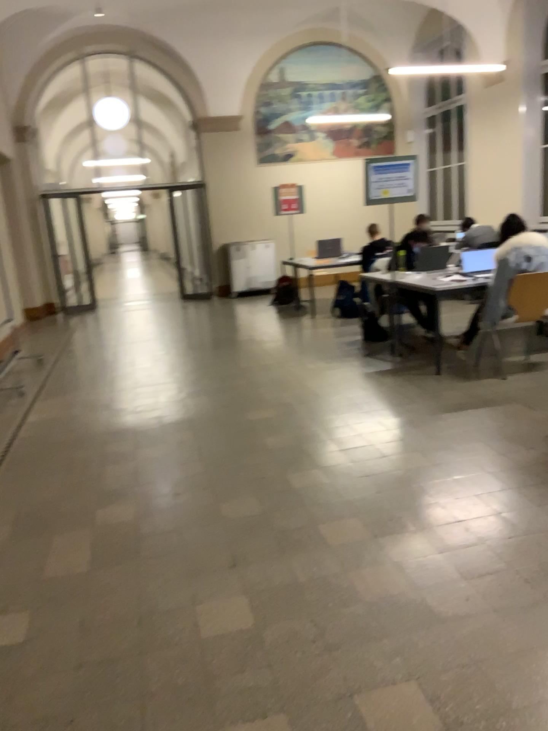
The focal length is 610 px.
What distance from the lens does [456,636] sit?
1984 mm

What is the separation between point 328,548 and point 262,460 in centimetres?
109

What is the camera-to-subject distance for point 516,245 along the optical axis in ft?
15.8

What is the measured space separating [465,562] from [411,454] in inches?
44.9

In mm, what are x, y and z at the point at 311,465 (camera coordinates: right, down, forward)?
(218, 612, 3469)

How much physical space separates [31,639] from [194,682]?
0.67 metres

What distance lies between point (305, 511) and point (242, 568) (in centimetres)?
54

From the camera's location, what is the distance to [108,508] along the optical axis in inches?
123

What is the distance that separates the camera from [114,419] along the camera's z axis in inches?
179

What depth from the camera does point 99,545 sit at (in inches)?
109

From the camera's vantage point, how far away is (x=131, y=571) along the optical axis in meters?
2.53

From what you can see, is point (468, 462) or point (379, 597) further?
point (468, 462)

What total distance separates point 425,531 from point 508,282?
9.26ft

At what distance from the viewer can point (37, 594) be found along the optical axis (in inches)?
96.0

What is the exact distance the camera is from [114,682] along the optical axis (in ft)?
6.30

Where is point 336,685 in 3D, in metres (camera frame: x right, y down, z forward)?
(0.19, 0.98, 1.82)

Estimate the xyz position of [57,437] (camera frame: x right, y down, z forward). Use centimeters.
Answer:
(-151, 56, 429)

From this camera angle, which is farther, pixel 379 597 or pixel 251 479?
pixel 251 479

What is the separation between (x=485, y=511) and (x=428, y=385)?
2.05 meters

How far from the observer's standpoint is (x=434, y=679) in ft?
5.95
